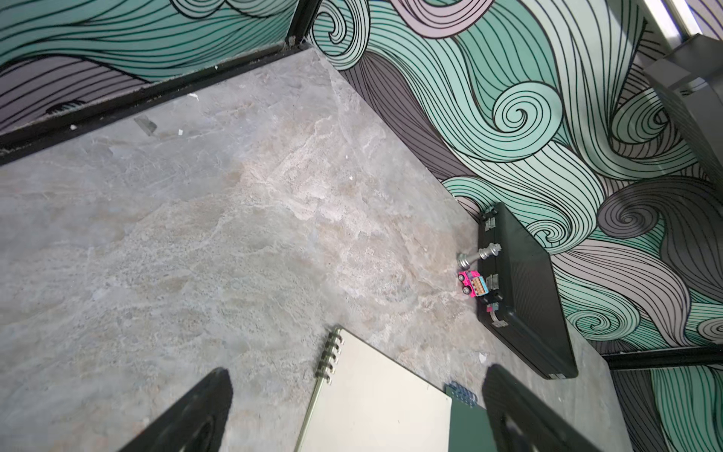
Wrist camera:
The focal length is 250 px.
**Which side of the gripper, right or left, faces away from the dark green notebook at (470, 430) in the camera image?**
left

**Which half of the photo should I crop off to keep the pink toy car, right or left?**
left

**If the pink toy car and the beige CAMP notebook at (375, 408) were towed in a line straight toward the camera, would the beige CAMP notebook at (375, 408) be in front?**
yes

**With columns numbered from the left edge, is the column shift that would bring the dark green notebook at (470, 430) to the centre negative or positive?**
negative

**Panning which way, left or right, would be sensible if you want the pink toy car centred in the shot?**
right

